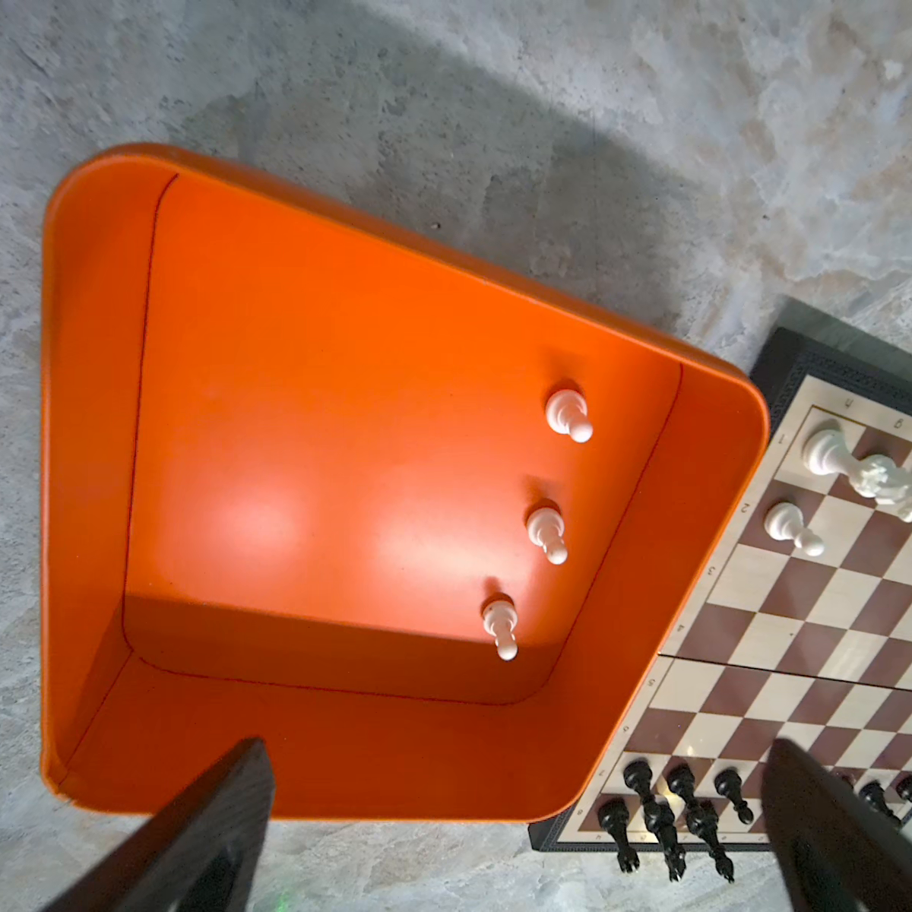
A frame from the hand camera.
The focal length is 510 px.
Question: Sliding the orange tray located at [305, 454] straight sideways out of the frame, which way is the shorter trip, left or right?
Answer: left

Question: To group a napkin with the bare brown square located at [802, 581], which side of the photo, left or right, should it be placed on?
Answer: right

